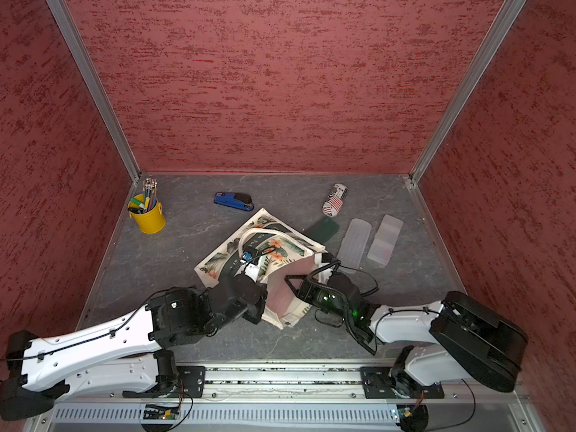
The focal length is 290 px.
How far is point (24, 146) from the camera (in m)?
0.69
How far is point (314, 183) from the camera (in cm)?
121.3
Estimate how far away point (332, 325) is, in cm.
76.1
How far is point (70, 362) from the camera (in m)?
0.42
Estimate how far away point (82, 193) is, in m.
0.91
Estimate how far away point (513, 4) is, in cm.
76.0
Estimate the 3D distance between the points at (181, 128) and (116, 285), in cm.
58.5
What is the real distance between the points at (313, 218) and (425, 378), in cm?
59.5
